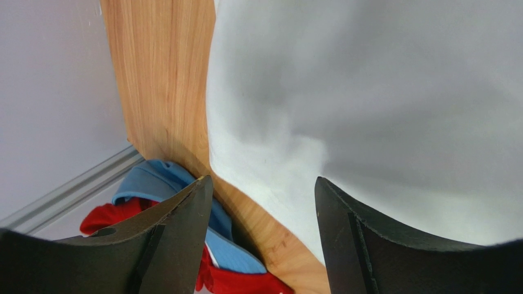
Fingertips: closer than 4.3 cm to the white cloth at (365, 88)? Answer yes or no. no
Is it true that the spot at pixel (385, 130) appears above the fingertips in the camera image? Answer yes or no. Yes.
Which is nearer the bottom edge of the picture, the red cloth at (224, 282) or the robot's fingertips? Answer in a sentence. The red cloth at (224, 282) is closer to the bottom edge than the robot's fingertips.
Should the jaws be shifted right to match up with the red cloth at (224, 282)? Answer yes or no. no
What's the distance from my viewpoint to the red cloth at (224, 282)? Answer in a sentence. That's 32.1 cm.
